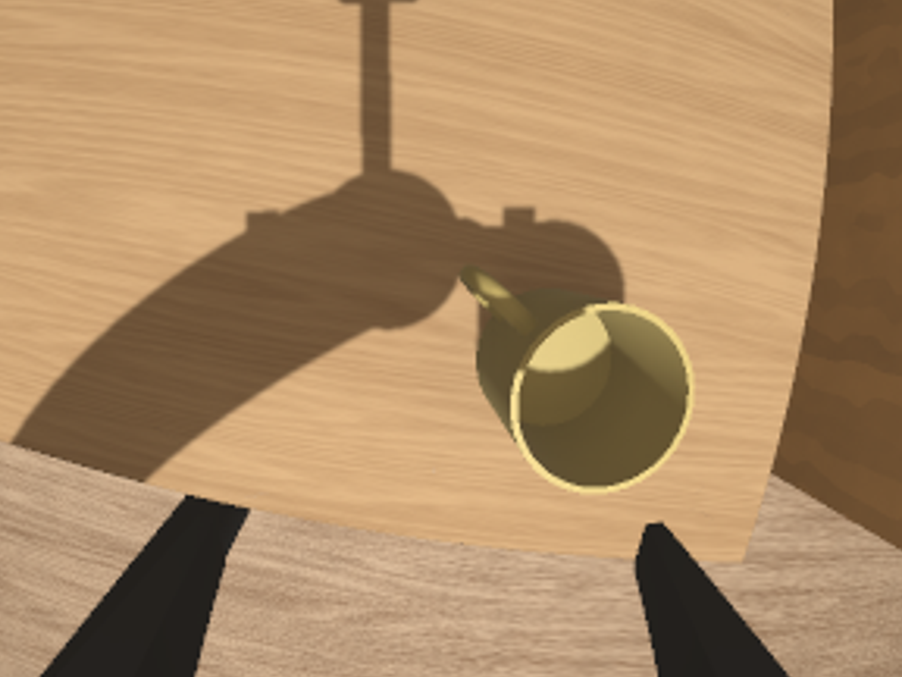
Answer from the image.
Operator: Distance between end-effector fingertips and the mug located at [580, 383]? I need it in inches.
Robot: 9.2 in
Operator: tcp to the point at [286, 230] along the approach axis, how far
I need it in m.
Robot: 0.225 m
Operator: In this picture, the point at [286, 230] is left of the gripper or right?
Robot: Left
